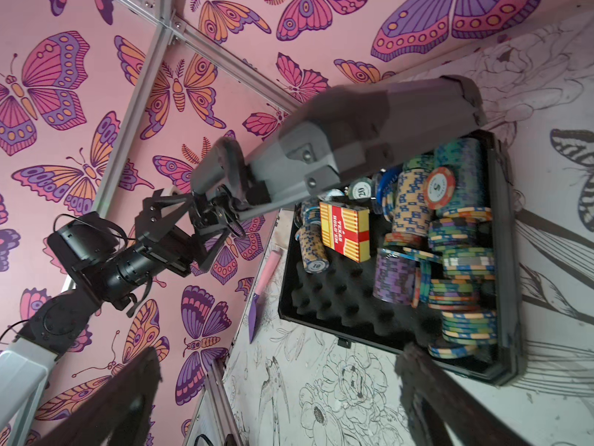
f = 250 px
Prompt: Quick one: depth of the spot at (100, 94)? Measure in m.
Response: That's 0.505 m.

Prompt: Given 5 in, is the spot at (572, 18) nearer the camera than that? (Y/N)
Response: N.

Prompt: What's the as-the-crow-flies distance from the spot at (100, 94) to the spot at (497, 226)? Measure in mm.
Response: Around 709 mm.

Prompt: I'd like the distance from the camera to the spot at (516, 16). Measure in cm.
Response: The spot at (516, 16) sits about 32.6 cm away.

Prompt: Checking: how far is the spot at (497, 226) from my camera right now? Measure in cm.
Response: Its depth is about 23.0 cm.

